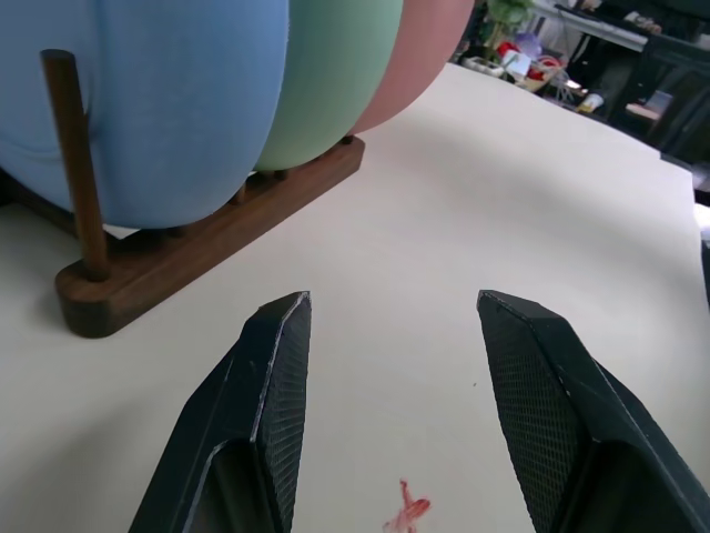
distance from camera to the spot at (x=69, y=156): 12.8 centimeters
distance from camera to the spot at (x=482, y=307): 10.2 centimeters
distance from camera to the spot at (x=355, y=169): 30.6 centimeters
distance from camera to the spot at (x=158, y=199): 15.0 centimeters
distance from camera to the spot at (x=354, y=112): 20.0 centimeters
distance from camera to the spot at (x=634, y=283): 28.1 centimeters
